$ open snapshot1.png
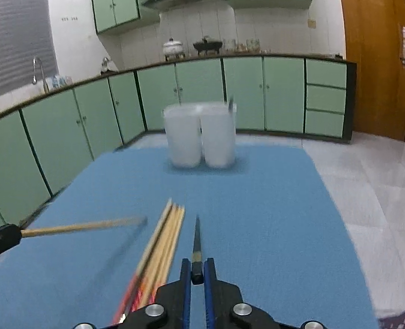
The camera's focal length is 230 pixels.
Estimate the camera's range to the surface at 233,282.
0.237m
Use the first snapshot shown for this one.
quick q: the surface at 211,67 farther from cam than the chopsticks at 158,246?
yes
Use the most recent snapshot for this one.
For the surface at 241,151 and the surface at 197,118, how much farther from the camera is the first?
0.105m
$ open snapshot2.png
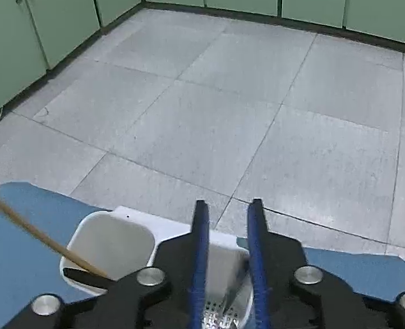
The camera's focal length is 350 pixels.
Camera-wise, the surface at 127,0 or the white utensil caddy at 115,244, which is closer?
the white utensil caddy at 115,244
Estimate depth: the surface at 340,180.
1.072m
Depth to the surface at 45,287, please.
0.374m
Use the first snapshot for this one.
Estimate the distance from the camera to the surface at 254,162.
0.502m
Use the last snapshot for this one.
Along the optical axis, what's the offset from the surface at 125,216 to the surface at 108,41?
1.576m
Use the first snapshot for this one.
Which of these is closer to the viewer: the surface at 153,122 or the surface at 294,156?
the surface at 294,156
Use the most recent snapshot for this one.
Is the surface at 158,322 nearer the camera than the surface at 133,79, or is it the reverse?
the surface at 158,322
